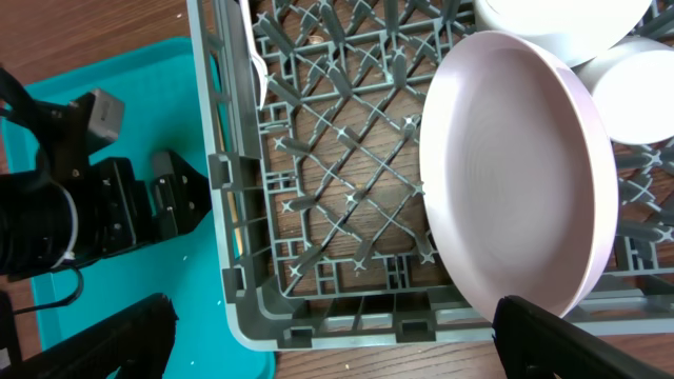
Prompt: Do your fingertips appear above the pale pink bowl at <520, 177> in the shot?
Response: No.

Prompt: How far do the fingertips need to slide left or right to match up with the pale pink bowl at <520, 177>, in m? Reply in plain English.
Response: The left/right gap between the gripper fingers and the pale pink bowl at <520, 177> measures 0.118 m right.

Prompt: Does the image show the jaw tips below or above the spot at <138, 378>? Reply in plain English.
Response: The jaw tips appear above the spot at <138, 378> in the image.

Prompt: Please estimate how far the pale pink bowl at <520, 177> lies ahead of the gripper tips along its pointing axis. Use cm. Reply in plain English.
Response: The forward distance from the fingertips along the tool axis to the pale pink bowl at <520, 177> is 12.8 cm.

